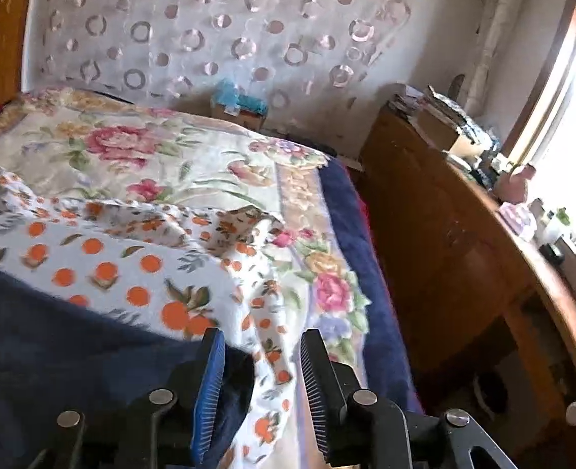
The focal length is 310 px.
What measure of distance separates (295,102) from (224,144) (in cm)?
92.0

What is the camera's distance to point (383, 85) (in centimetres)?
189.9

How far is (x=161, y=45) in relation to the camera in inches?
62.41

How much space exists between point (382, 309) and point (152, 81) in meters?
1.846

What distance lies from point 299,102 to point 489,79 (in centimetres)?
126.3

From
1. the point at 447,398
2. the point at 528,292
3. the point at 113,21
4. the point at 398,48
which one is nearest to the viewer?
the point at 528,292

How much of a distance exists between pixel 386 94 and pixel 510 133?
874 mm

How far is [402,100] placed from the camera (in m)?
1.840

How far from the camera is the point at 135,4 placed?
1.362 m

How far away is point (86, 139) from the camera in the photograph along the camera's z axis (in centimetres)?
92.7

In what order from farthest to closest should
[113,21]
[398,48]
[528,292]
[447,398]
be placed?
[398,48]
[113,21]
[447,398]
[528,292]

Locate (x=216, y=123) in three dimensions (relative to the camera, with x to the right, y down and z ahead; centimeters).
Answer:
(-30.9, -50.5, 135.5)

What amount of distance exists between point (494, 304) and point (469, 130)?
36.41 inches

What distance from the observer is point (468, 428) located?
0.061 m

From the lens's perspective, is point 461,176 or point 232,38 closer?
point 461,176

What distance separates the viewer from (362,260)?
0.918 metres

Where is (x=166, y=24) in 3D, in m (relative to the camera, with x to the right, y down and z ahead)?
(-0.671, -1.270, 1.496)

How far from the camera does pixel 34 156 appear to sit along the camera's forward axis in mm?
753

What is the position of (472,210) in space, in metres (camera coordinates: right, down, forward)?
(0.762, -0.114, 1.163)

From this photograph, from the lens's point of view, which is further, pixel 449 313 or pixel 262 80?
pixel 262 80

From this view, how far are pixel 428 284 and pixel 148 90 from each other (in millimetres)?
1936

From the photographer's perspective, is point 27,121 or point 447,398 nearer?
point 27,121

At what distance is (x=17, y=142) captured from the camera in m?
0.764
